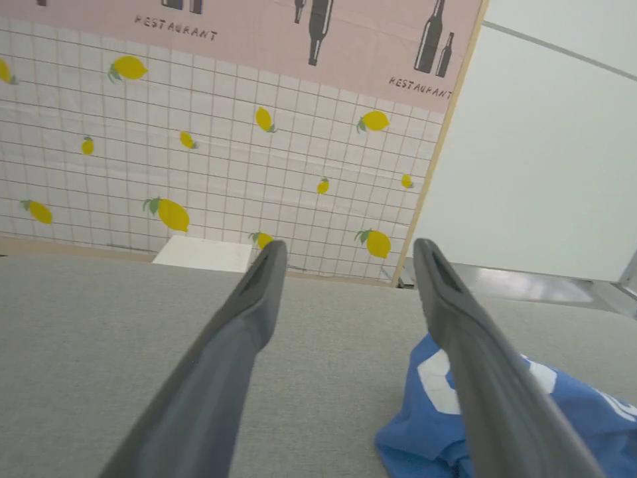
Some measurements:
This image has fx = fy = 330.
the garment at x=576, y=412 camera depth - 0.186 meters
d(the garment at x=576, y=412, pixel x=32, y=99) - 1.076 meters
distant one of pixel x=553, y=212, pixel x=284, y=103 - Pixel x=553, y=212
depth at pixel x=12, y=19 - 0.665 meters
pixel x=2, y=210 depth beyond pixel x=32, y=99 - 0.117 meters
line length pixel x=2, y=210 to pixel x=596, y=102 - 1.830 meters
